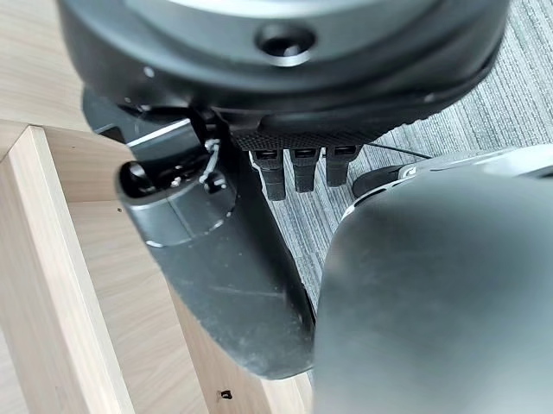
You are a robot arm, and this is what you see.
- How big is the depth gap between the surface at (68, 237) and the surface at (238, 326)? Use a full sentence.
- The depth of the surface at (68, 237) exceeds that of the surface at (238, 326) by 27.9 centimeters.
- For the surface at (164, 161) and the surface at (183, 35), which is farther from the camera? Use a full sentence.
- Between the surface at (164, 161) and the surface at (183, 35), the more distant from the lens is the surface at (164, 161).
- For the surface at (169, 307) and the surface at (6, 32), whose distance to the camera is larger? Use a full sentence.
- Comparing the surface at (6, 32) and the surface at (169, 307), the more distant object is the surface at (169, 307).
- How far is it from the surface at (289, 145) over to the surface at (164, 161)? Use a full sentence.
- The distance from the surface at (289, 145) to the surface at (164, 161) is 3.7 centimeters.
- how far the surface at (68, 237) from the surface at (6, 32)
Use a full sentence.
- The distance separating the surface at (68, 237) and the surface at (6, 32) is roughly 23.9 centimeters.
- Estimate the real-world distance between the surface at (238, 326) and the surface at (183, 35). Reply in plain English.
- Straight-line distance, the surface at (238, 326) to the surface at (183, 35): 7.6 centimeters.
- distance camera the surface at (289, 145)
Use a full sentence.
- Relative to the camera, the surface at (289, 145) sits at a depth of 8.3 centimeters.
